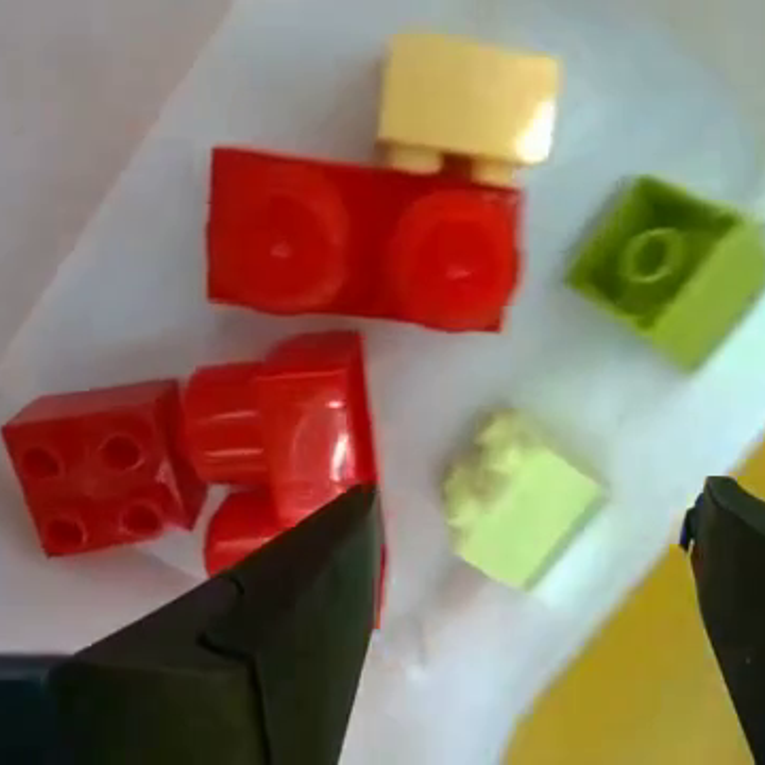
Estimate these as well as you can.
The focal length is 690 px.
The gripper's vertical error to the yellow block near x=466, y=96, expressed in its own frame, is 6.3 centimetres up.
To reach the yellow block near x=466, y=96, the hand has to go left.
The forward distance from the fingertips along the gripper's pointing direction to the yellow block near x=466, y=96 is 3.8 centimetres.
